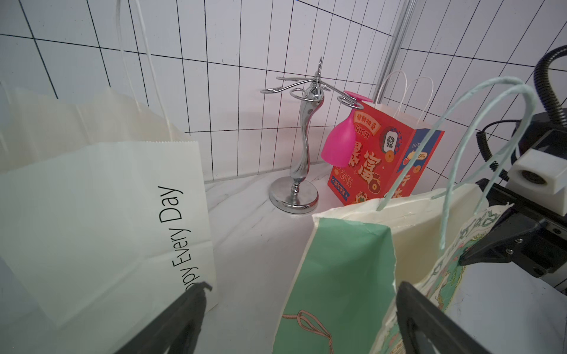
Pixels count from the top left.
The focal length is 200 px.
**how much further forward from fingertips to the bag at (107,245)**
The approach-axis offset between the TCP and the bag at (107,245) is 0.061 m.

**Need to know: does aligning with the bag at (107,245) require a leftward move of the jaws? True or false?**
True

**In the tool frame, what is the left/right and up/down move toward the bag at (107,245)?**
The sideways and vertical offset from the gripper's axis to the bag at (107,245) is 0.154 m to the left and 0.033 m down.

